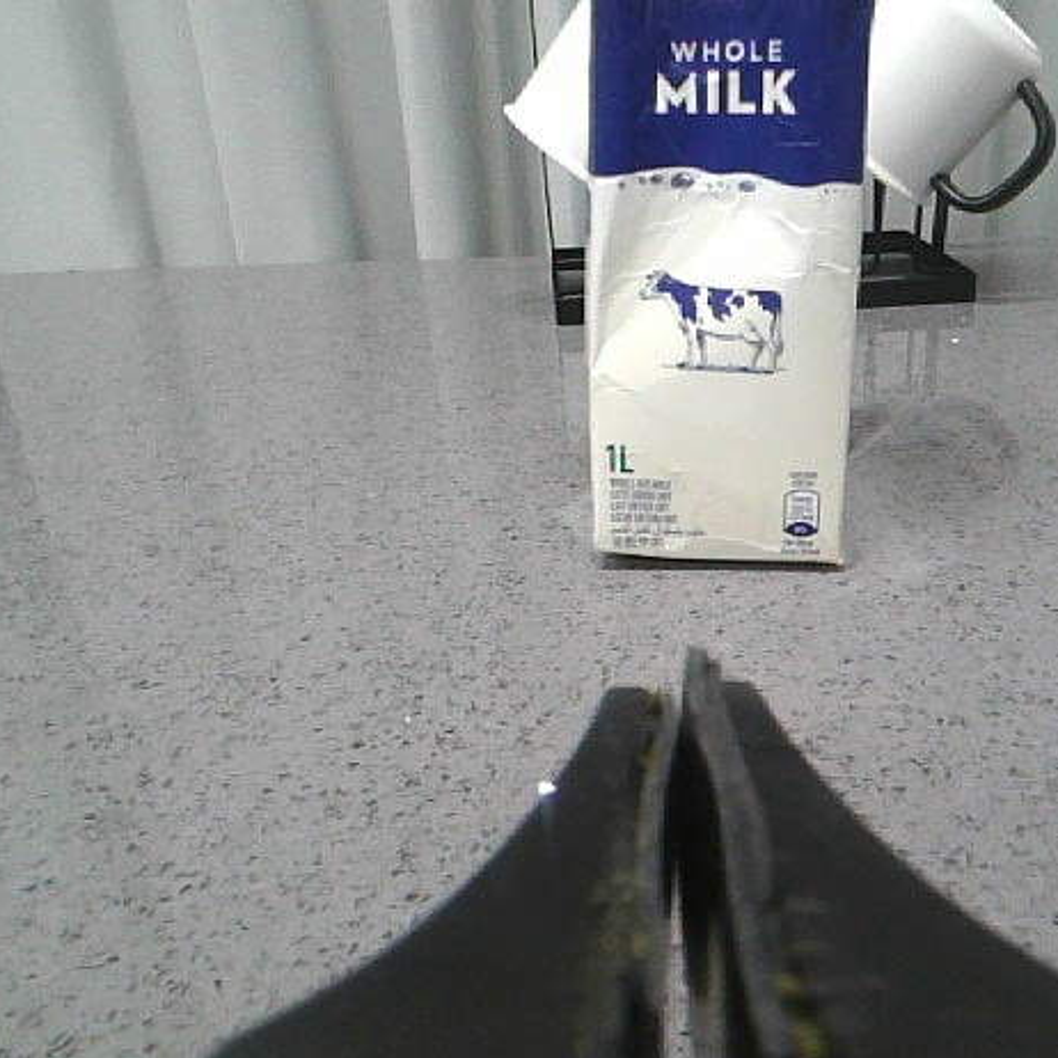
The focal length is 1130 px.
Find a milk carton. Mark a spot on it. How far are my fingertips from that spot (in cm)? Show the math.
Where the fingertips would meet: at (668, 824), depth ~ 11.6 cm
Milk carton: at (724, 101), depth ~ 28.1 cm
Ahead = object depth - fingertip depth = 28.1 - 11.6 = 16.5 cm
Right of the fingertips ~ 1.3 cm
Down from the fingertips ~ -13.3 cm
Distance = sqrt(ahead**2 + right**2 + down**2) = sqrt(16.5**2 + 1.3**2 + (-13.3)**2) = 21.2 cm
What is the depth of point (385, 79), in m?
0.72
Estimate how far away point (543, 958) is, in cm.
6.4
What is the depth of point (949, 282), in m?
0.61
